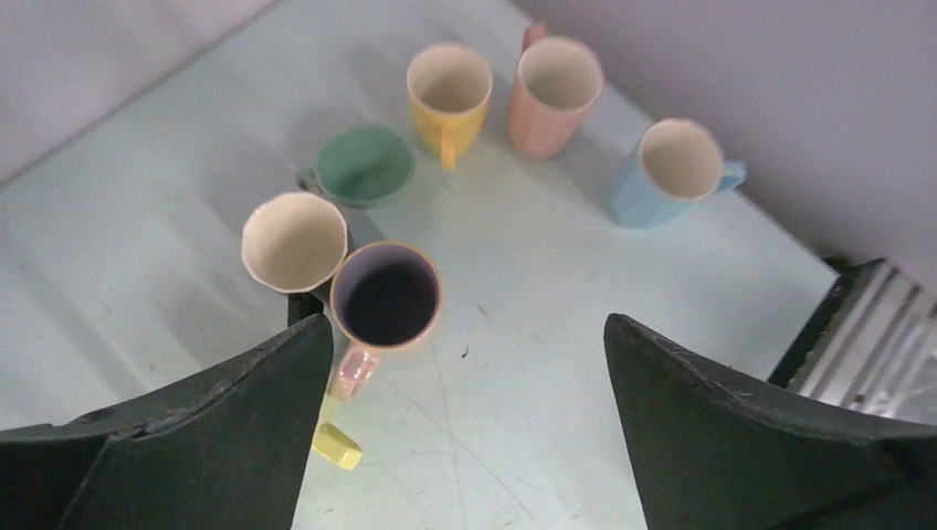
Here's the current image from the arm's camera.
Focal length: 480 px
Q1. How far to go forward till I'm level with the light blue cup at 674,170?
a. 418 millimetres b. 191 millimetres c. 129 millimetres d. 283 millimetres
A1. d

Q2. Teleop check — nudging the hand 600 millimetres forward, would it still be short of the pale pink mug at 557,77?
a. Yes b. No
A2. b

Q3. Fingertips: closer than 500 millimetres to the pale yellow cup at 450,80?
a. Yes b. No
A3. a

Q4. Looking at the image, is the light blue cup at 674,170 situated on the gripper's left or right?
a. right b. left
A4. a

